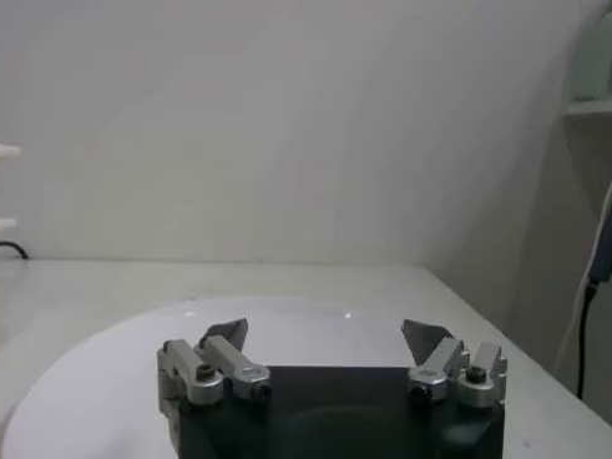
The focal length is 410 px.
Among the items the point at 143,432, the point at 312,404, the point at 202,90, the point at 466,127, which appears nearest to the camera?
the point at 312,404

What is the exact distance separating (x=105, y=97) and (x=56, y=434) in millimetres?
505

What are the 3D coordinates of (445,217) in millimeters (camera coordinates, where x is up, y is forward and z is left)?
(20, 717, -243)

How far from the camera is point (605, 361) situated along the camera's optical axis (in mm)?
812

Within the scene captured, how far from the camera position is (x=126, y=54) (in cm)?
60.0

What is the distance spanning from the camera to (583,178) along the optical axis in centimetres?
73.2

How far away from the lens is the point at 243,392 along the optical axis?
143 millimetres

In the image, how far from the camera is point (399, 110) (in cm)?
66.1

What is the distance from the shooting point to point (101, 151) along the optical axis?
2.057ft

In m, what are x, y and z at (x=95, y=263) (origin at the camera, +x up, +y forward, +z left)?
(-0.054, 0.643, 0.329)

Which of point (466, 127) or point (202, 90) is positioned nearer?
point (202, 90)

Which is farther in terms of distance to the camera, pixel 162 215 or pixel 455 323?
pixel 162 215

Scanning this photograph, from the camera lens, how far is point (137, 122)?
0.623m

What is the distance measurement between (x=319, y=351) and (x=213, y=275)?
0.270 meters

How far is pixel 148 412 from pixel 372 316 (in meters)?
0.292

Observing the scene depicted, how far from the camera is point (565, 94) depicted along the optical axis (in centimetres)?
69.0

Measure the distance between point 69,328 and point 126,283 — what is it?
138 millimetres

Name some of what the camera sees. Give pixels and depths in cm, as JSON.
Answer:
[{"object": "flat white plate", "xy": [115, 361], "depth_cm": 34.2}]
